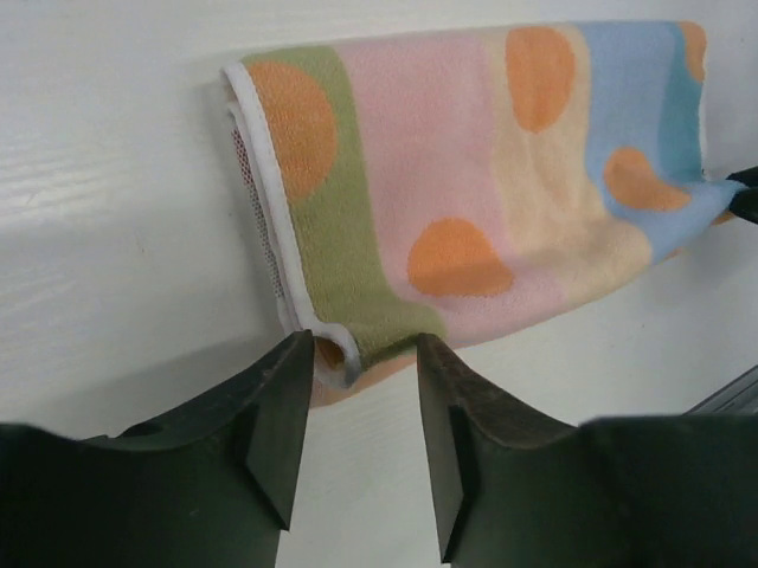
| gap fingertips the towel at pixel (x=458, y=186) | 77 millimetres |
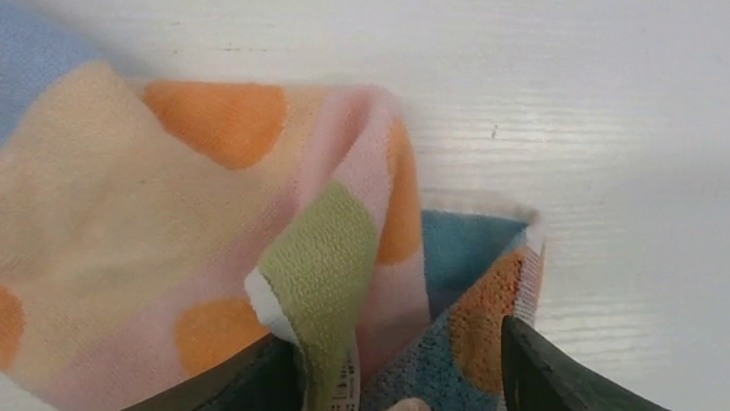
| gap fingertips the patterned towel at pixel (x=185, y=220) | 76 millimetres |
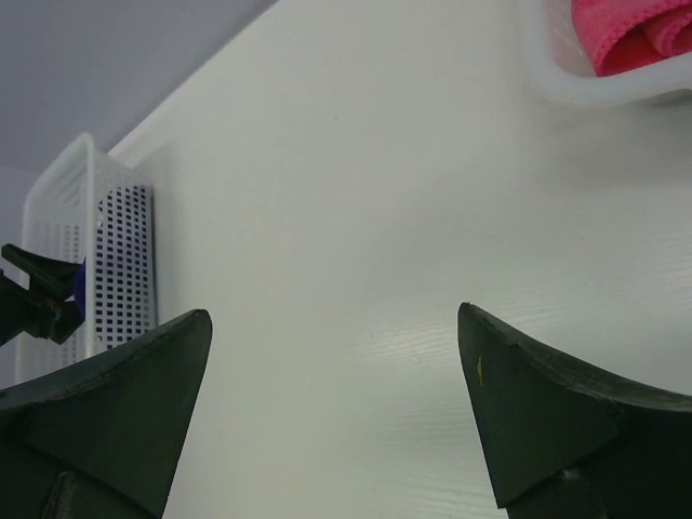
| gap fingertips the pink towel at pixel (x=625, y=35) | 198 millimetres |
